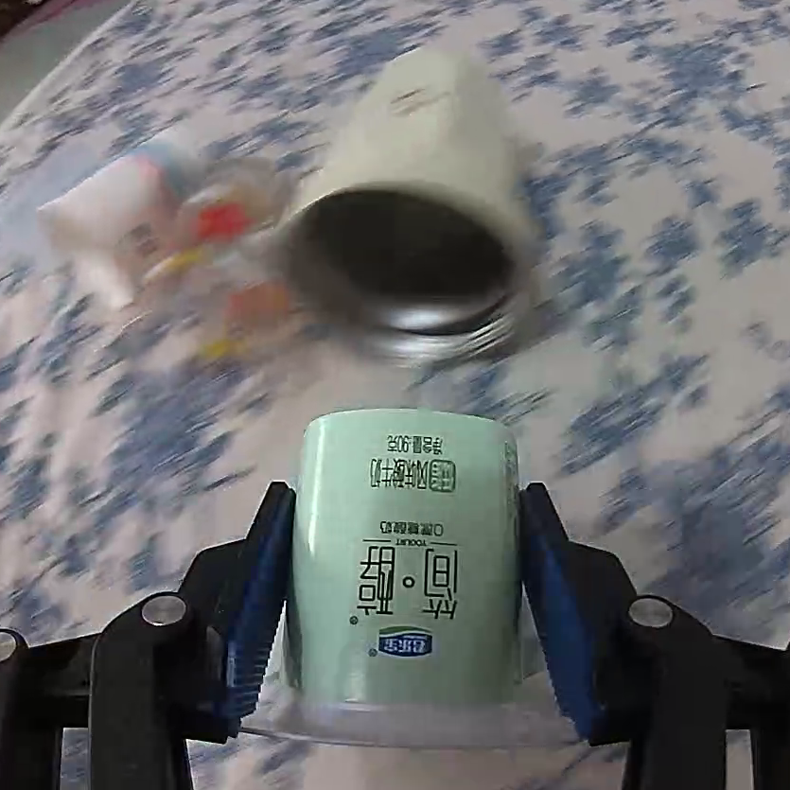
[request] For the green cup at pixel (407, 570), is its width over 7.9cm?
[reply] No.
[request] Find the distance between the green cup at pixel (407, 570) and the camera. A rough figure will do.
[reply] 9cm.
